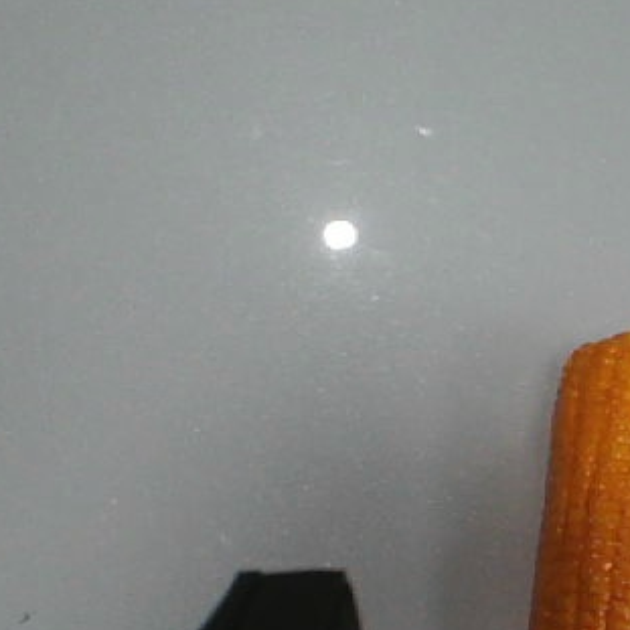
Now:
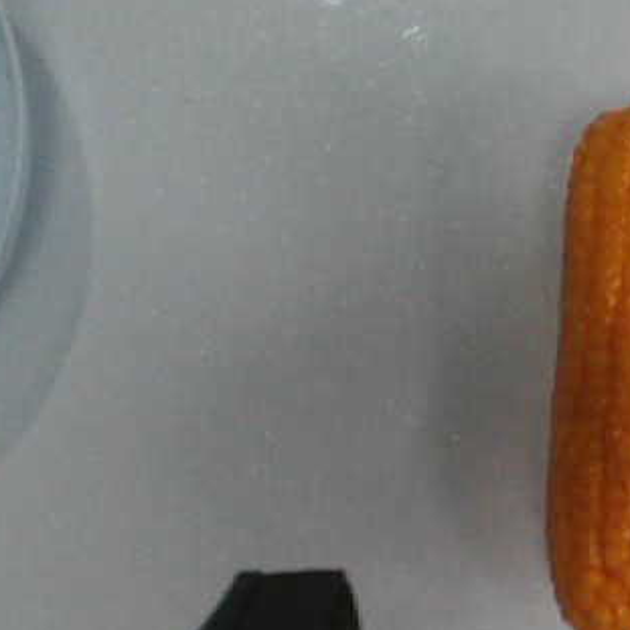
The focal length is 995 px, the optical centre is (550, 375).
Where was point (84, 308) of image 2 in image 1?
[161, 473]
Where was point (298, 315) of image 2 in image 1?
[334, 486]
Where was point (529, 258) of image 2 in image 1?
[521, 453]
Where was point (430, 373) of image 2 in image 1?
[437, 538]
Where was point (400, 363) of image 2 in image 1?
[413, 529]
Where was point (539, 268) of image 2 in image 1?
[529, 461]
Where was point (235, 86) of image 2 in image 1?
[304, 315]
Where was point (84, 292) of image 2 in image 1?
[163, 460]
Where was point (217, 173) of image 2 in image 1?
[283, 377]
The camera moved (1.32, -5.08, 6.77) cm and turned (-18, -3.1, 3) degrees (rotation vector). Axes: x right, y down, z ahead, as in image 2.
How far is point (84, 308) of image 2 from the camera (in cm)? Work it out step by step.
Same point in image 1: (161, 473)
Lens distortion: small
Without the rotation = (161, 473) rotated by (18, 3.1, -3) degrees = (214, 177)
Parallax in y = 177 - 308 = -131 px
Pixels from centre = 177 - 375 = -198 px
Depth = (focal length · move down - pixels from centre · move ahead) / parallax = (995 · (-5.08) - (-198) · 6.77) / (-131) = (-5054.6 - (-1340.46)) / (-131) = -3714.14 / (-131) = 28.4 cm
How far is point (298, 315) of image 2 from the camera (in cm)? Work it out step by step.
Same point in image 1: (334, 486)
Lens distortion: small
Without the rotation = (334, 486) rotated by (18, 3.1, -3) degrees = (386, 181)
Parallax in y = 181 - 315 = -134 px
Pixels from centre = 181 - 375 = -194 px
Depth = (focal length · move down - pixels from centre · move ahead) / parallax = (995 · (-5.08) - (-194) · 6.77) / (-134) = (-5054.6 - (-1313.38)) / (-134) = -3741.22 / (-134) = 27.9 cm
